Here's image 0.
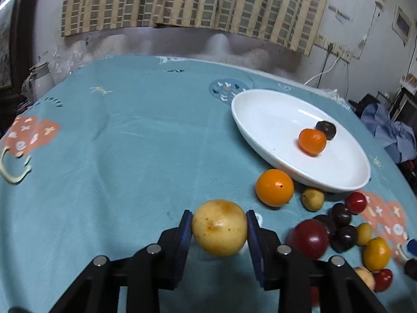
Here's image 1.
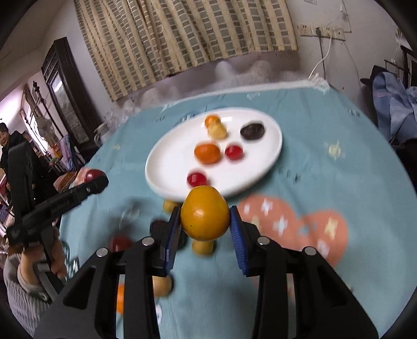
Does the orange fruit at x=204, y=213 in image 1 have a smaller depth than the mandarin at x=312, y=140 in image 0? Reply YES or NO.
YES
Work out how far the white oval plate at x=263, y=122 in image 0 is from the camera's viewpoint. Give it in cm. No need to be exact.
29 centimetres
